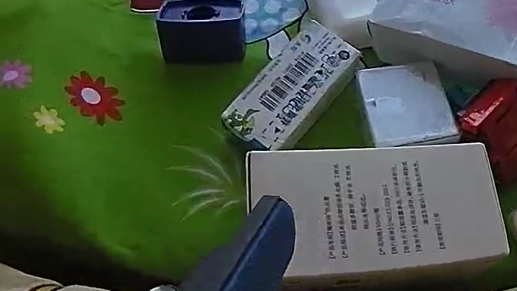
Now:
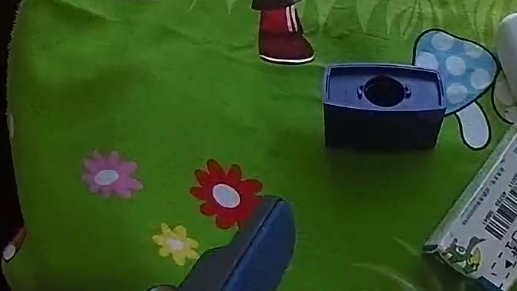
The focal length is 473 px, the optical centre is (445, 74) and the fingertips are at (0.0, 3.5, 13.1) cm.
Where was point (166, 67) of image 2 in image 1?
[61, 9]
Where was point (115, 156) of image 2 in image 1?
[18, 62]
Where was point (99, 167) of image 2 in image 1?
[7, 69]
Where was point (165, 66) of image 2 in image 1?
[60, 8]
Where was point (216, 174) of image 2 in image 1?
[85, 81]
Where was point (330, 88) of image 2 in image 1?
[165, 13]
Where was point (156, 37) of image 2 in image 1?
out of view
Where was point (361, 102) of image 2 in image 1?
[181, 19]
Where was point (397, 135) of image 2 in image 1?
[210, 47]
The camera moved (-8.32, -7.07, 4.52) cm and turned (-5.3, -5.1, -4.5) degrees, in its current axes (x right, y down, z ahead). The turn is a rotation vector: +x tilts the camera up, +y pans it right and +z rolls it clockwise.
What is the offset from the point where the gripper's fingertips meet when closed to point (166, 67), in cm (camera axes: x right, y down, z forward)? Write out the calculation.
In image 1: (61, 9)
Lens distortion: too large to triangulate
Estimated depth ~ 17.3 cm
Right of the camera ~ -11.7 cm
Down from the camera ~ -0.3 cm
Offset = (right, down, depth) - fingertips = (-11.7, -0.3, 17.3) - (0.0, 3.5, 13.1) = (-11.7, -3.8, 4.2) cm
Between the fingers? no
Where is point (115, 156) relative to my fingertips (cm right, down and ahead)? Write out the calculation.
In image 1: (18, 62)
Lens distortion: too large to triangulate
Estimated depth ~ 14.4 cm
Right of the camera ~ -12.4 cm
Down from the camera ~ 3.1 cm
Offset = (right, down, depth) - fingertips = (-12.4, 3.1, 14.4) - (0.0, 3.5, 13.1) = (-12.4, -0.4, 1.3) cm
Between the fingers? no
